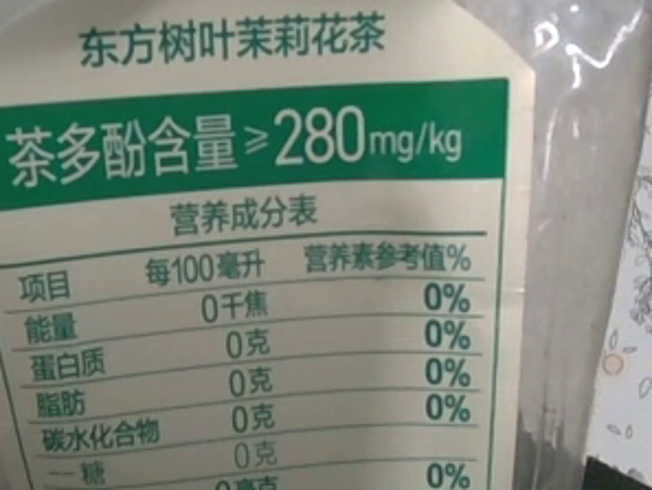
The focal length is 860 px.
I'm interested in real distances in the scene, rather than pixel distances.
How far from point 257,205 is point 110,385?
0.018m

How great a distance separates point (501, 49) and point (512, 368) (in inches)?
0.97

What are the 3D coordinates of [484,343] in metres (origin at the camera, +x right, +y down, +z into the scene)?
(0.012, 0.008, 0.068)

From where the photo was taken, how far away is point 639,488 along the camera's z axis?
96 millimetres

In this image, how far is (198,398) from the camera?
0.218 feet

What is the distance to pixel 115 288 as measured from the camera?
6.3cm

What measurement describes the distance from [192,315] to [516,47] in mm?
31

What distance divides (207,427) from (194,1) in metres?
0.032

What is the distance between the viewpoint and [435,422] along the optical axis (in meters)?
0.069

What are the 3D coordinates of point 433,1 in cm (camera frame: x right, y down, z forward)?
(0.7, -1.7, 6.1)

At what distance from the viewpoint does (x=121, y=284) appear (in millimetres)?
63

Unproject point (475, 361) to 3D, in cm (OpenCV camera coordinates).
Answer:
(1.2, 0.9, 6.8)

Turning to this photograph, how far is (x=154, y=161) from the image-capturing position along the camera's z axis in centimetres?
6.1

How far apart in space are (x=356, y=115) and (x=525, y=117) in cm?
1.3

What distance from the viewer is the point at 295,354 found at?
66 mm

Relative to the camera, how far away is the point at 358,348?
67mm

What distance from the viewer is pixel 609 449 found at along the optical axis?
327 millimetres

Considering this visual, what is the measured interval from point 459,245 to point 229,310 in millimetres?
18
